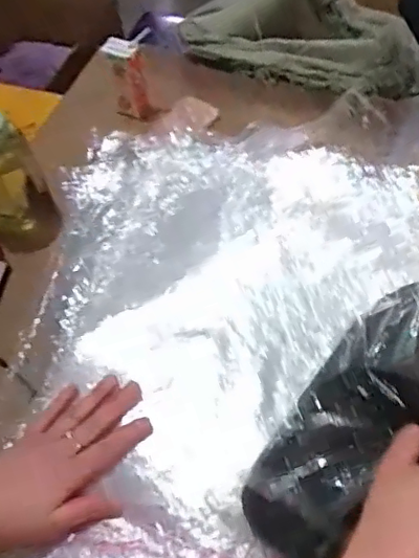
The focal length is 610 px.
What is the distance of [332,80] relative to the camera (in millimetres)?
1238

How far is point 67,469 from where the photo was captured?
53.2 cm

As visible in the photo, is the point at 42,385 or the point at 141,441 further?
the point at 42,385

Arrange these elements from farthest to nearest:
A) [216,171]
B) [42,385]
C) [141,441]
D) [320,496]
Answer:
1. [216,171]
2. [42,385]
3. [141,441]
4. [320,496]

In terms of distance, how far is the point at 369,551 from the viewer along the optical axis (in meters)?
0.752

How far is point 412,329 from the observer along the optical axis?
0.493 m

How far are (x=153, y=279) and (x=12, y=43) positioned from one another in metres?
1.395

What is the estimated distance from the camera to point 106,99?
46.66 inches

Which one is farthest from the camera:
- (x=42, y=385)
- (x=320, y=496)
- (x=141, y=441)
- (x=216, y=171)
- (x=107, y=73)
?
(x=107, y=73)

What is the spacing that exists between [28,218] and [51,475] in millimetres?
591

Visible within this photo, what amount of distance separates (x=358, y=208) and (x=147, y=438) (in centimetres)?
32.6

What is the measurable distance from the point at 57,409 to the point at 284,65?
89.9 cm

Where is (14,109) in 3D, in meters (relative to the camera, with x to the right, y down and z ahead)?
(-0.360, -0.312, 1.199)

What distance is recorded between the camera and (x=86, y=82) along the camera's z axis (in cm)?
115.5

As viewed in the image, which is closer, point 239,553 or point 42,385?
point 239,553

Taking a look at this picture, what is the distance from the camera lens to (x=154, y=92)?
1176 millimetres

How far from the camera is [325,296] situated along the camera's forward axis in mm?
629

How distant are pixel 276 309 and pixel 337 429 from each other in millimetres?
170

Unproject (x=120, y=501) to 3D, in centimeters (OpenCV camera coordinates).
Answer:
(-7.8, 19.6, 52.8)

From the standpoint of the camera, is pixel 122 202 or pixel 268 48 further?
pixel 268 48

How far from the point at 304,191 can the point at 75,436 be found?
34.4 centimetres

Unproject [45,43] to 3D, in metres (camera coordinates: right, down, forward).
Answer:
(-0.453, -0.653, 1.811)

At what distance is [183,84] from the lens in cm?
117.3
